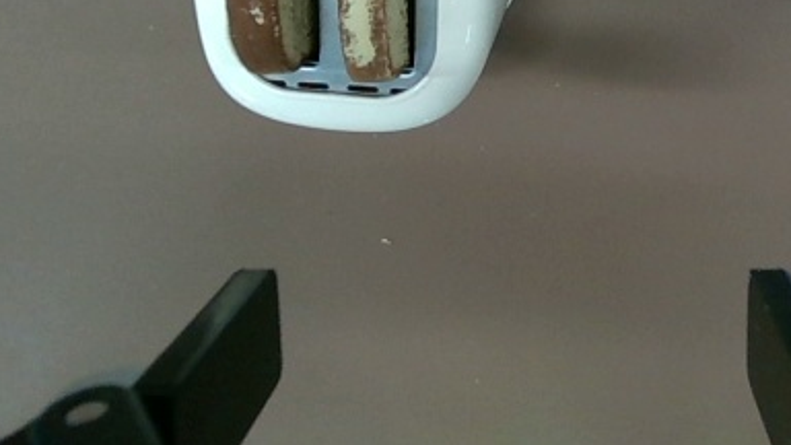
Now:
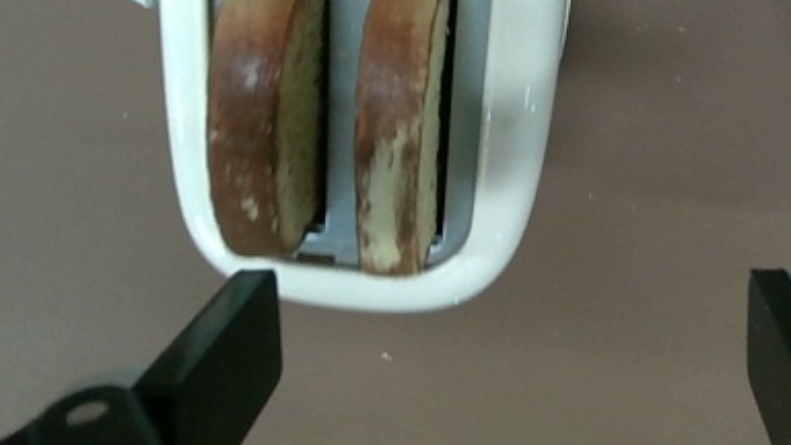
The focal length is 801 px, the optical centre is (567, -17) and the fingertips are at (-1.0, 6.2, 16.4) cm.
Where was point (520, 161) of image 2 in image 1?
out of view
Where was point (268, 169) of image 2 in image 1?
out of view
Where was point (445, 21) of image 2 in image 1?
out of view
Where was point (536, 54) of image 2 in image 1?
out of view
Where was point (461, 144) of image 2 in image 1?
out of view
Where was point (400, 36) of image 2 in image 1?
out of view
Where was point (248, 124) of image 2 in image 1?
out of view
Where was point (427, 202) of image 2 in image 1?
[397, 19]
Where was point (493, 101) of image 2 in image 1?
out of view
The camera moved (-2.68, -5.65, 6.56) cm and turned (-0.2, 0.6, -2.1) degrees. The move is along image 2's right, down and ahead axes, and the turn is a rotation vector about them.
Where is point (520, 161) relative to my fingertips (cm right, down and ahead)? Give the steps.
Same point in image 1: out of view, so can't triangulate
Estimated depth ≈ 26.4 cm
Right of the camera = (x - centre x) × depth / focal length = (520 - 567) × 26.4 / 801 = -1.5 cm
Down from the camera = (y - centre y) × depth / focal length = (161 - (-17)) × 26.4 / 801 = 5.9 cm
From the fingertips = (right, down, depth) - fingertips = (-1.5, 5.9, 26.4) - (-1.0, 6.2, 16.4) = (-0.5, -0.3, 10.0) cm
Between the fingers? no
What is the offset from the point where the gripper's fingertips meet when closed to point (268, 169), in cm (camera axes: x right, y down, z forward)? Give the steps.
Same point in image 1: out of view, so can't triangulate
Estimated depth ≈ 21.8 cm
Right of the camera = (x - centre x) × depth / focal length = (268 - 567) × 21.8 / 801 = -8.1 cm
Down from the camera = (y - centre y) × depth / focal length = (169 - (-17)) × 21.8 / 801 = 5.1 cm
From the fingertips = (right, down, depth) - fingertips = (-8.1, 5.1, 21.8) - (-1.0, 6.2, 16.4) = (-7.1, -1.1, 5.4) cm
Between the fingers? no
